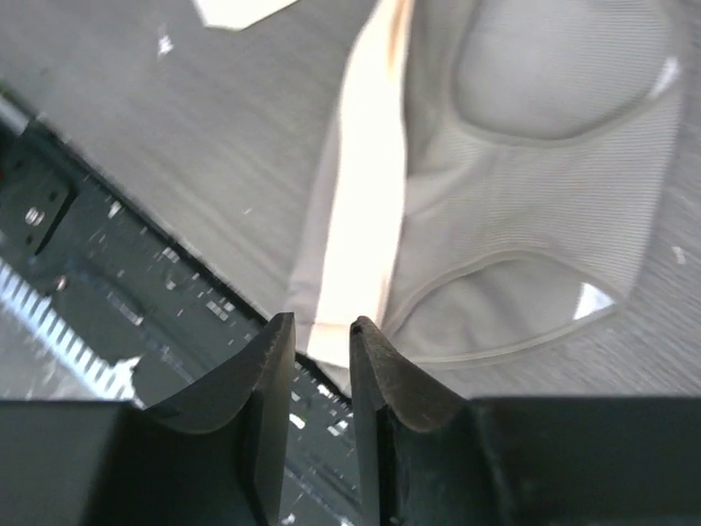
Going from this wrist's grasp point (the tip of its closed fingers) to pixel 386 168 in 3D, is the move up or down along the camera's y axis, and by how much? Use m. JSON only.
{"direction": "up", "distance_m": 0.075}

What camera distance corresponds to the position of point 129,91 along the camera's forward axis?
327mm

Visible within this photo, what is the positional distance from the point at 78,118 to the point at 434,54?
0.26m

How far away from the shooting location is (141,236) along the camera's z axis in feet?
1.08

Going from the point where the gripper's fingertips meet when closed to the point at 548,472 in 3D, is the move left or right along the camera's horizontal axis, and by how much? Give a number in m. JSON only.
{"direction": "right", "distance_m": 0.023}

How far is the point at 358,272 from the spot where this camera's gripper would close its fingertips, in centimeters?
14.4

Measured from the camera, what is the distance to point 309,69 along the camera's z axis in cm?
29.3

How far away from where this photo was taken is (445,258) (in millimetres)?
279

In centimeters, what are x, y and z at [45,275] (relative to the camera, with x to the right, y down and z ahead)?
(-23.2, 1.0, 34.8)

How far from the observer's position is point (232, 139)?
309 mm

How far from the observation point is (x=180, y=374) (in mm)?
323

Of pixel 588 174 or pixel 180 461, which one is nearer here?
pixel 180 461

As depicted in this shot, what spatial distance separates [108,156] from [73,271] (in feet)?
0.29

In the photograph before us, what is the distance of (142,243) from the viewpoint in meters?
0.33

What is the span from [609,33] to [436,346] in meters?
0.19

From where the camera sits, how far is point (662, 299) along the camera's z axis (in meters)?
0.25

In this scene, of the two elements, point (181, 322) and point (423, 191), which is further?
point (181, 322)

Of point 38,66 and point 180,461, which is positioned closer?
point 180,461

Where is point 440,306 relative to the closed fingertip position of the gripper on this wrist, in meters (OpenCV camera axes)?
(0.063, 0.006, 0.133)

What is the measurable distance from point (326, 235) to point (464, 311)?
0.10 meters

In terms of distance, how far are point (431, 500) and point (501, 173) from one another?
24.4cm

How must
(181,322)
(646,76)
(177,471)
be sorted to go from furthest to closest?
1. (181,322)
2. (646,76)
3. (177,471)

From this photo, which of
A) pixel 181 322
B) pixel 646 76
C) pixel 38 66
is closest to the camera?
pixel 646 76

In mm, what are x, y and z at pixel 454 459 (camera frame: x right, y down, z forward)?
(9, 17, 41)

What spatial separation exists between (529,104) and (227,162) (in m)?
0.19

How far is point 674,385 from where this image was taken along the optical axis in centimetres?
25.4

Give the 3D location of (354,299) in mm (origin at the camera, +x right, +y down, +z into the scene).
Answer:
(2, 23, 292)
